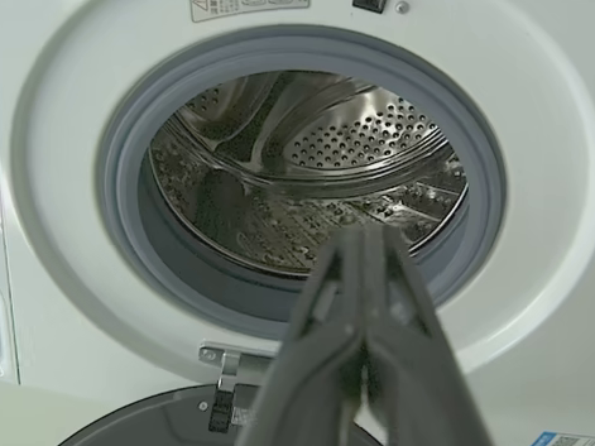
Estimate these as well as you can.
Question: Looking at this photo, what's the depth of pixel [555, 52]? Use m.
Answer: 0.406 m

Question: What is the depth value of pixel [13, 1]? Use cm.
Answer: 41.0 cm

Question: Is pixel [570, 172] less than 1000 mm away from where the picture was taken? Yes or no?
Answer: yes

